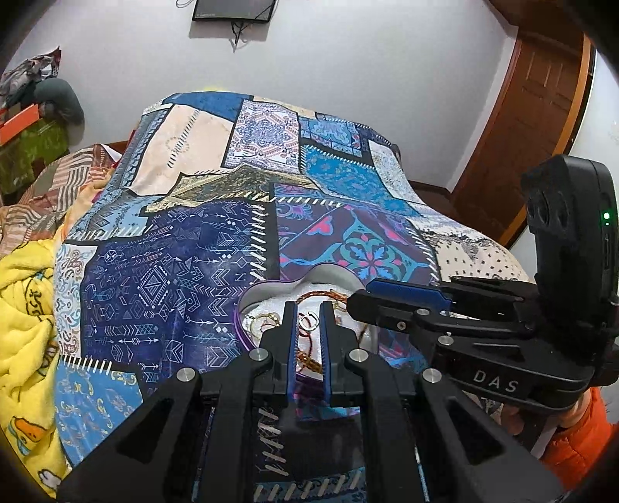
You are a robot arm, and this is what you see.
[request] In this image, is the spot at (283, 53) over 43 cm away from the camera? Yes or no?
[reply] yes
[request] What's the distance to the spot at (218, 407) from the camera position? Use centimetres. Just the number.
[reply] 5.2
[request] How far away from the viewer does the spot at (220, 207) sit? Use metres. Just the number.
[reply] 0.230
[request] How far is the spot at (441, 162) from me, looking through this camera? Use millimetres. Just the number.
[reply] 1795
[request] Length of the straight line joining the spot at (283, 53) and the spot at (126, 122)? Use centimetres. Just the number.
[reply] 98.4
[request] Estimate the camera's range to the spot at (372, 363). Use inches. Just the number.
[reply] 2.9
